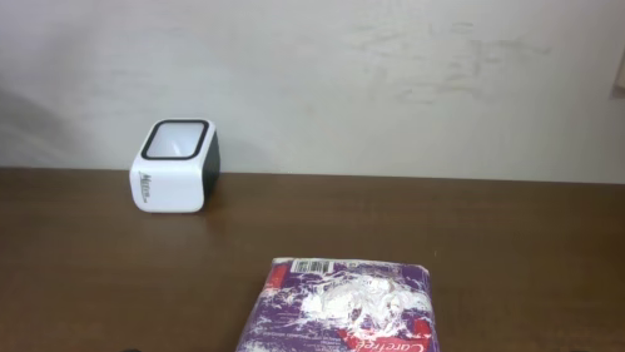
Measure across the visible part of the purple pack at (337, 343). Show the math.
Real span ≈ 12.3 cm
Edge pixels: (241, 338), (438, 349)
Span in pixels = √((438 - 241)² + (349 - 338)²) = 197 px
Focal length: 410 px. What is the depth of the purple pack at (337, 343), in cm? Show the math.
Distance = focal length × real span / span in pixels = 410 × 12.3 / 197 = 25.6 cm
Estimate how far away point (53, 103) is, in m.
0.60
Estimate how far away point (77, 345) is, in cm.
32.5
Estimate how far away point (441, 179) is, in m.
0.63
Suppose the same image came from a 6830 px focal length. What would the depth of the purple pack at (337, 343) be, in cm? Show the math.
Distance = focal length × real span / span in pixels = 6830 × 12.3 / 197 = 426.4 cm
